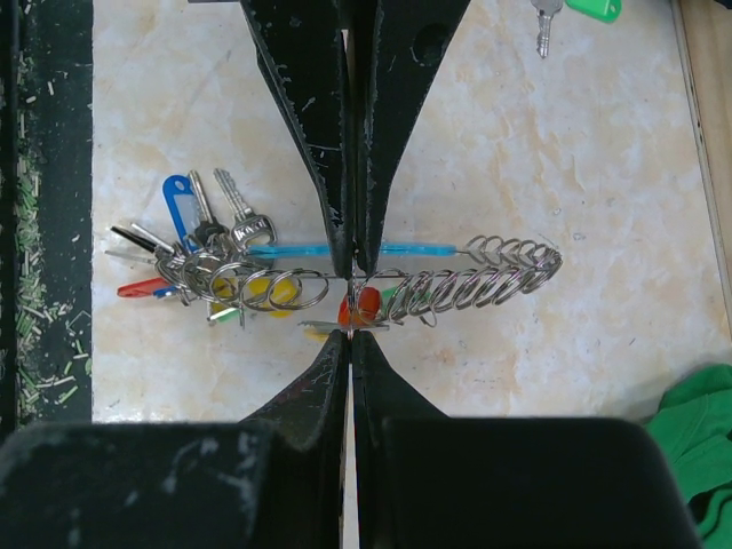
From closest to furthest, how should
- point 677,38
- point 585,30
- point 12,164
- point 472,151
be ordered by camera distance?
point 12,164 → point 472,151 → point 585,30 → point 677,38

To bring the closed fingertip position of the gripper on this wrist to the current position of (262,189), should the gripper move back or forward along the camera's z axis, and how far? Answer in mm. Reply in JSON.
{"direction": "forward", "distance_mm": 112}

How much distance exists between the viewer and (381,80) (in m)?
0.095

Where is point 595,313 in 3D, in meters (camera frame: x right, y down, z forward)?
(0.166, 0.026, 0.323)

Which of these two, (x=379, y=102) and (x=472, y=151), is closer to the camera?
(x=379, y=102)

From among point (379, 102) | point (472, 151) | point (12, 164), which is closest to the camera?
point (379, 102)

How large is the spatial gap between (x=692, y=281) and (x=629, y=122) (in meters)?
0.133

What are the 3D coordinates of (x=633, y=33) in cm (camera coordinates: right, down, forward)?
(19.6, -18.0, 32.6)

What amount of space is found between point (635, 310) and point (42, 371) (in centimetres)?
39.2

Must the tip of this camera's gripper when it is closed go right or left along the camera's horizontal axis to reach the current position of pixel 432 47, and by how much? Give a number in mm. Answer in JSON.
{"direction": "right", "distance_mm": 18}

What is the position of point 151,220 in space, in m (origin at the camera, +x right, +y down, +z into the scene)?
(-0.119, -0.032, 0.247)

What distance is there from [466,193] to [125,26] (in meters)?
0.219

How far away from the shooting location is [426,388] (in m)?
0.290

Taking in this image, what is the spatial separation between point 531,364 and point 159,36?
1.007ft

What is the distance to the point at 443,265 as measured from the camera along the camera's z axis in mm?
292

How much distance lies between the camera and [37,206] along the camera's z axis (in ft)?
0.806

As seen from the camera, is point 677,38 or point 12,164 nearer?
point 12,164

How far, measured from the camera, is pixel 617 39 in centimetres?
32.2

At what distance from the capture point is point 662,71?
1.094ft

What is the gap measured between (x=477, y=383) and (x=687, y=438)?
0.448 feet

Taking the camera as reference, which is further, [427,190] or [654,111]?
[654,111]

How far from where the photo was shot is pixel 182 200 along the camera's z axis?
0.250 meters

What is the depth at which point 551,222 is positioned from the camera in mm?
312

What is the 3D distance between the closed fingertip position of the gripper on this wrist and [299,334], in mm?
126

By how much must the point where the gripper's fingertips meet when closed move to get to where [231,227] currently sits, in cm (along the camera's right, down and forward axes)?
(-7.4, -5.0, 10.9)

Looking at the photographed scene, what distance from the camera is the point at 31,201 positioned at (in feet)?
0.802

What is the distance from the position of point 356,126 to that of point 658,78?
0.336 m
